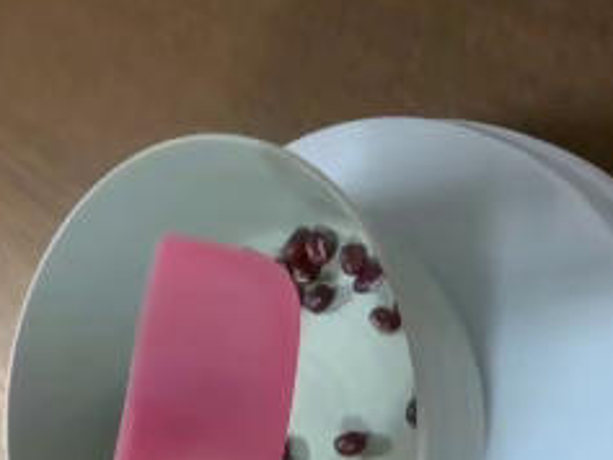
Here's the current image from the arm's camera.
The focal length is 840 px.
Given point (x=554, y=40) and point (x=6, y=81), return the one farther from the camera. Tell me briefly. Between point (x=554, y=40) and point (x=6, y=81), the one lying at greater depth is point (x=6, y=81).
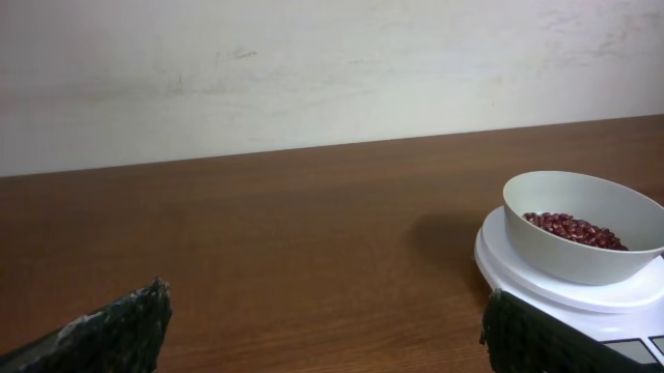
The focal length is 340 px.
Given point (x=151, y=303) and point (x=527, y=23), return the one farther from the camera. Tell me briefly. Between point (x=151, y=303) and point (x=527, y=23), the one lying at greater depth is point (x=527, y=23).
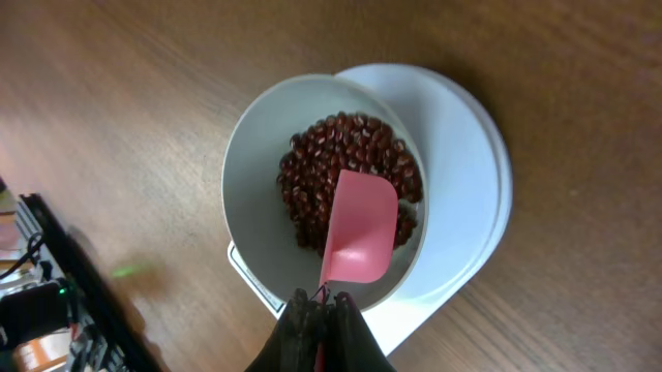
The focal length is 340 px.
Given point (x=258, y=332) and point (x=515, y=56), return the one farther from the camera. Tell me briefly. Between point (x=258, y=332) and point (x=515, y=56), the one lying at greater depth is point (x=258, y=332).
